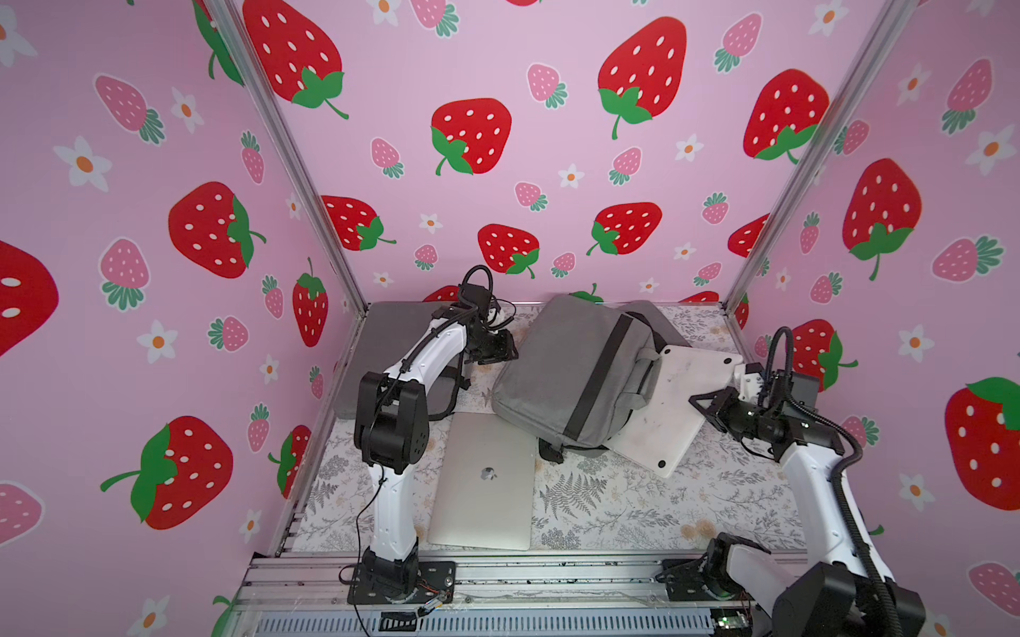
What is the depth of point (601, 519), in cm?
83.3
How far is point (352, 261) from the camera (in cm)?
114.0
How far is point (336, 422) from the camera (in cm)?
98.5
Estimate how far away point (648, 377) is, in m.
0.94
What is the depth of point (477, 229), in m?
1.07
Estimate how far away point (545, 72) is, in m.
0.79
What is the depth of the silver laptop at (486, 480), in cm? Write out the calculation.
Endpoints: (436, 477), (535, 484)
Real size ~ 23.2 cm
Size in pixels = sqrt((535 - 436)**2 + (484 - 477)**2) = 99 px
Focal length ~ 390 px
Depth = focal length * real size / size in pixels = 390 * 23.2 / 99 = 91.4 cm
